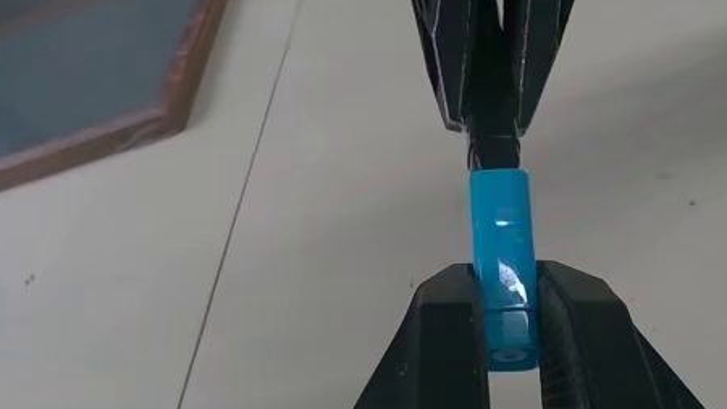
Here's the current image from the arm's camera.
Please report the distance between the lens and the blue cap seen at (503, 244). 99 millimeters
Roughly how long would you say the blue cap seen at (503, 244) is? 32 millimeters
